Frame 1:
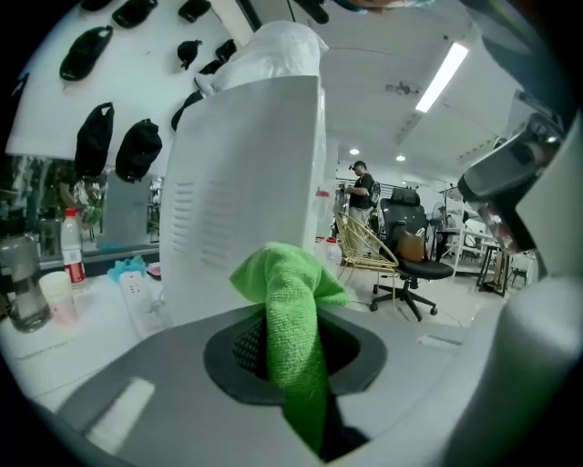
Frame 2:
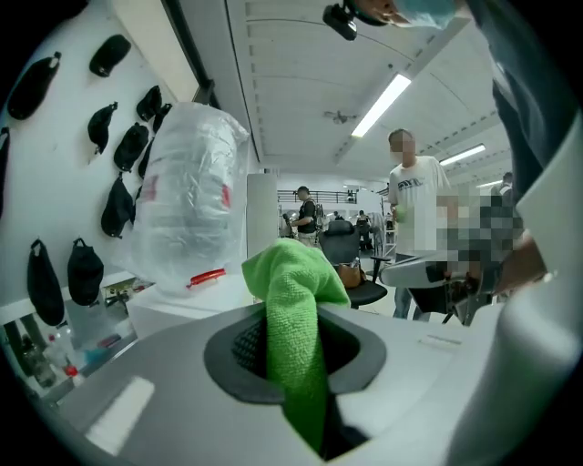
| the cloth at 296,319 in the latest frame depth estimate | 6.9 cm |
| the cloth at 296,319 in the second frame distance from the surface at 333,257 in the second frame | 150.1 cm |
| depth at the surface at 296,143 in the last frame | 262.7 cm |
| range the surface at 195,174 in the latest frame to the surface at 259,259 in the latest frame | 26.8 cm |
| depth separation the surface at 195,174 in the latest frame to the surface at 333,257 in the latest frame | 123.5 cm |
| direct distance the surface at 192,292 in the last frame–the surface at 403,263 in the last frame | 41.0 cm |
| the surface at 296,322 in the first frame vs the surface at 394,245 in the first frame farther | The surface at 394,245 in the first frame |
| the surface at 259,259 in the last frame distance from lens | 10.9 cm |
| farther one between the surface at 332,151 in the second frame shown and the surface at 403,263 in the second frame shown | The surface at 332,151 in the second frame shown |
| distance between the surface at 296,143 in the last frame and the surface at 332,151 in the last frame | 88.8 cm |
